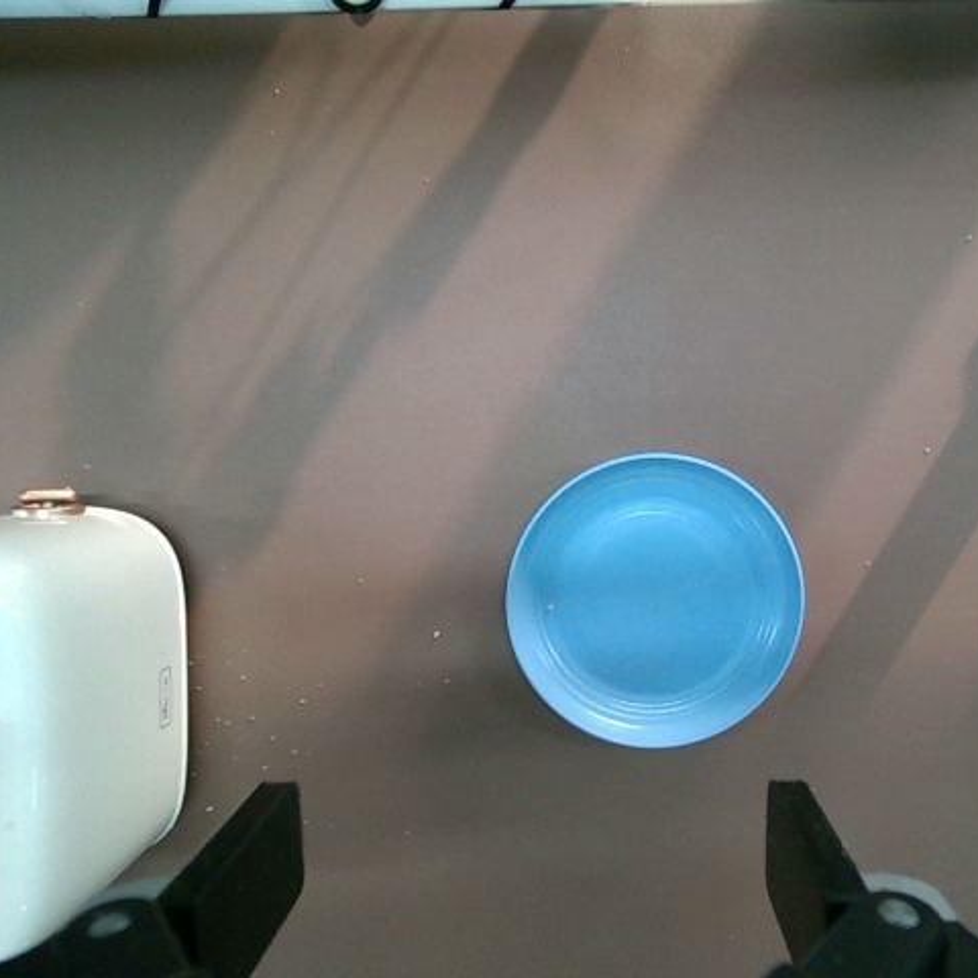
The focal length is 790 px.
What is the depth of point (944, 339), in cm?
54.7
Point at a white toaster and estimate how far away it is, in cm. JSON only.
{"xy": [62, 693], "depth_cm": 39.4}
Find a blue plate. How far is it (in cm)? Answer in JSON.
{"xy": [657, 600], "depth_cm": 54.5}
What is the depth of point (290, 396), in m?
0.528
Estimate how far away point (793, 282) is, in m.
0.540
